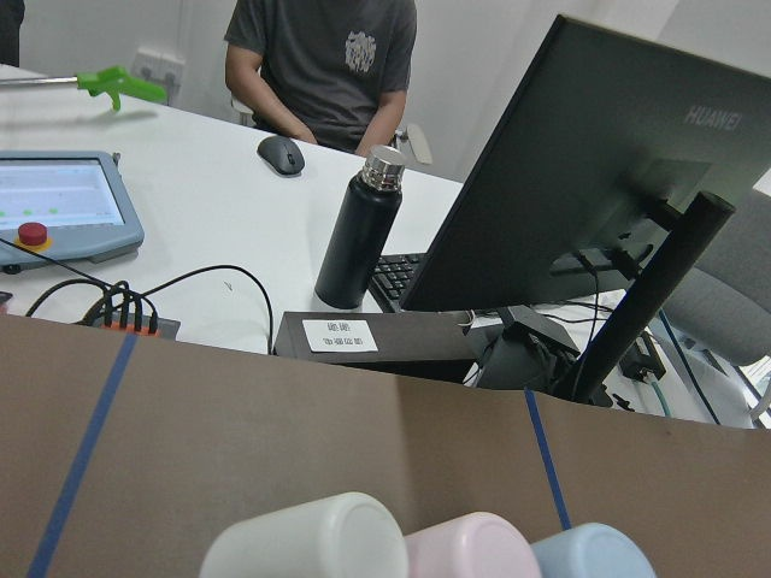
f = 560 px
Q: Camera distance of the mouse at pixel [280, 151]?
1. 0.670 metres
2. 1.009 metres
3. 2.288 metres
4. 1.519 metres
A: 2
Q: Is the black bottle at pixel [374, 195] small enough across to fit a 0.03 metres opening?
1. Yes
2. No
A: 2
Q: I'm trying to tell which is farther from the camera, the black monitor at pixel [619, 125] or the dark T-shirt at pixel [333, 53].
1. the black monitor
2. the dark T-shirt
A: 2
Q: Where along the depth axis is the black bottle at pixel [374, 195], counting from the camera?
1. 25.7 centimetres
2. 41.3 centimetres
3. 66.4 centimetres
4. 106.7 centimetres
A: 3
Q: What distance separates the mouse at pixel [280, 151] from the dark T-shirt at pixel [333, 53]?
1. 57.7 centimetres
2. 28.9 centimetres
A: 1
